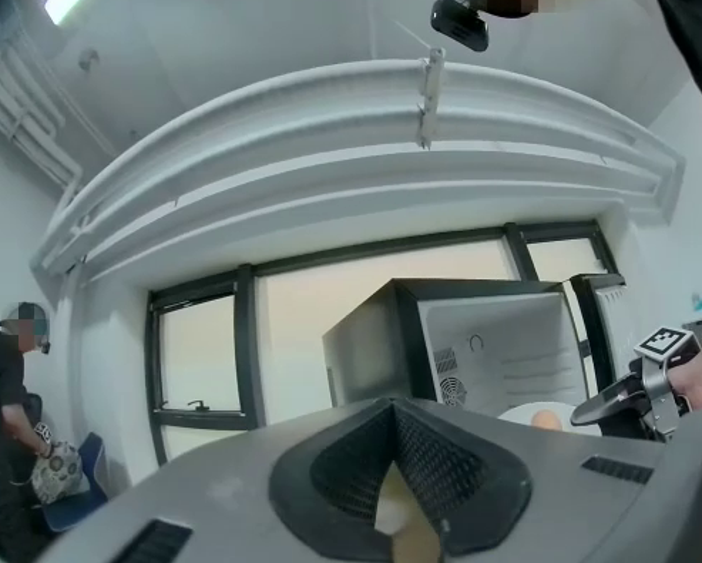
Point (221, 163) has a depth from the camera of 835 millimeters.
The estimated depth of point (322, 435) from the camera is 71 millimeters.
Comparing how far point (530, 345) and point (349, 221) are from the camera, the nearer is point (530, 345).
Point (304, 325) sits 1198 millimeters from the camera.
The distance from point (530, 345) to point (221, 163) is 1254 millimeters.
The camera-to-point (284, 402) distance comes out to 1076 millimeters.
